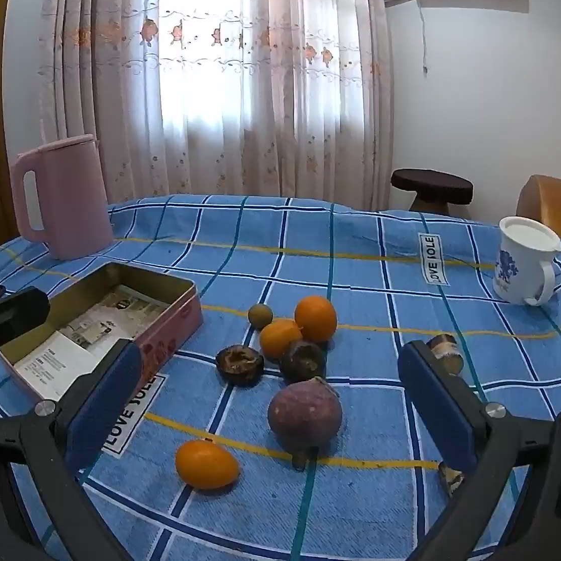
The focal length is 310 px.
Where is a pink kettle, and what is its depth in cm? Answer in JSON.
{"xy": [70, 188], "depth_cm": 45.2}
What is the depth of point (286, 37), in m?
1.357
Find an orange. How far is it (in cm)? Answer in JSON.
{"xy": [314, 314], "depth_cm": 28.5}
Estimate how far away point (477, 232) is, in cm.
41.6
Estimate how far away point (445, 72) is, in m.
1.842
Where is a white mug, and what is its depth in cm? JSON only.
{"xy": [530, 245], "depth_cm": 28.3}
